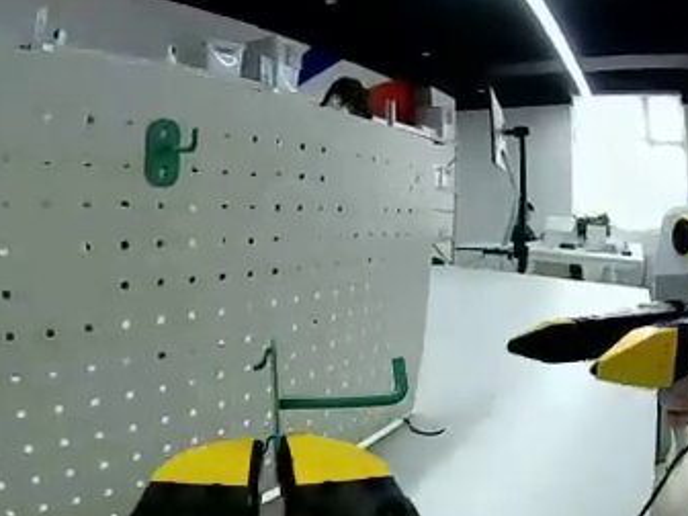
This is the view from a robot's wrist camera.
Q1. does the spot at [97, 414] sit closer to the lens than the spot at [381, 244] does
Format: JSON
A1. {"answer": true}

Q2. How far does the spot at [443, 353] lie from the point of view of this shot? (in meters) Format: JSON
A2. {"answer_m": 0.859}

Q3. How far is the spot at [574, 5] from me, looking through this camera? (in meters) Format: JSON
A3. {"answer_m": 3.020}

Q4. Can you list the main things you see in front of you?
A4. Perforated board, green hooks, white tables, yellow-and-black grippers, bins

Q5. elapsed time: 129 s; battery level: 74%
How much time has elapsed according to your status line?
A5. 129 seconds have elapsed.

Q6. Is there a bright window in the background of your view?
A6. Yes, on the right

Q7. Next: the spot at [291, 412] or the white perforated mounting plate at [13, 308], which is closer to the camera? Format: JSON
A7. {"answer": "white perforated mounting plate at [13, 308]"}

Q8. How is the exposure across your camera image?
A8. The window at the back is blown out to white, while the ceiling is very dark.

